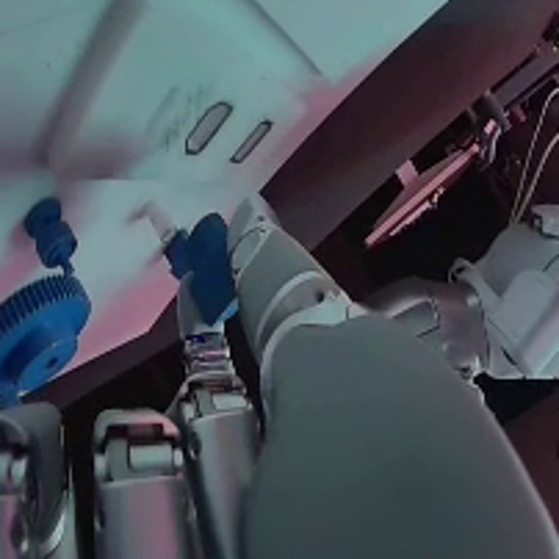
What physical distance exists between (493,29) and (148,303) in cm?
36.2

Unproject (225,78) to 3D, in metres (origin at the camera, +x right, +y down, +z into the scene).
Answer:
(-0.019, -0.058, 0.130)

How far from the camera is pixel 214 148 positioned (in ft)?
0.527

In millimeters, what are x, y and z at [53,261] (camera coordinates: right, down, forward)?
(-78, -8, 117)

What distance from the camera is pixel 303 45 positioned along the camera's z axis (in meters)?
0.140

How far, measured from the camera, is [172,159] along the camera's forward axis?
0.145 metres

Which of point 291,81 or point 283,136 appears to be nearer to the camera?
point 291,81

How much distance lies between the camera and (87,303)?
0.170 metres

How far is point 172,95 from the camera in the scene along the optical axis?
0.117 metres

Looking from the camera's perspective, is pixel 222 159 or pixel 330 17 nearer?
pixel 330 17

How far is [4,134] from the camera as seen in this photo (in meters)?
0.085

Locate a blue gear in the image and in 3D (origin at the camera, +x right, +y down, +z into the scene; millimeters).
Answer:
(34, 327), at (-108, 13, 144)

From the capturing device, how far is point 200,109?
0.436 ft

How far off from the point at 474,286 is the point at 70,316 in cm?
24.1

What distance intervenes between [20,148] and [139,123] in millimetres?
38

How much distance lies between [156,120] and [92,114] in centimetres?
2.6

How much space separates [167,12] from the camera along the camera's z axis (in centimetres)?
9.1

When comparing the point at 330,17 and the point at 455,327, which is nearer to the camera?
the point at 330,17
